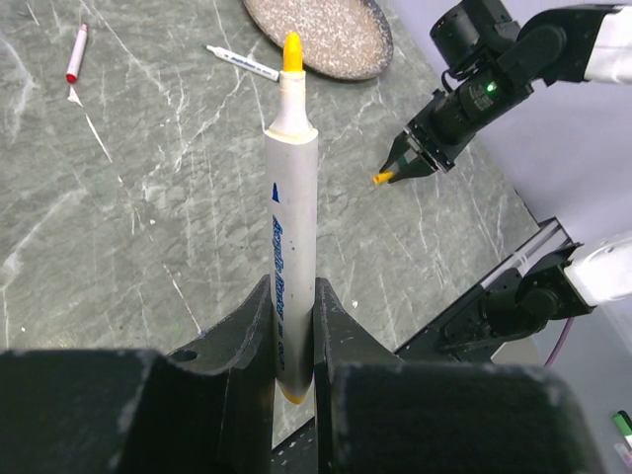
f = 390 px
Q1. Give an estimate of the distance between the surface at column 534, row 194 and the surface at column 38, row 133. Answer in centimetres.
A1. 77.2

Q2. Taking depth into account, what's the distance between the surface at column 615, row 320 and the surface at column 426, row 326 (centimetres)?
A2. 43.3

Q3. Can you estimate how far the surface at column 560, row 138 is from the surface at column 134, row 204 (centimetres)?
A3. 67.7

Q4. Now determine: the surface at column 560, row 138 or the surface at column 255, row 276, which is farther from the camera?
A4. surface at column 560, row 138

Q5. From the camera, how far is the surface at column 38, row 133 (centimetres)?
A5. 37.8

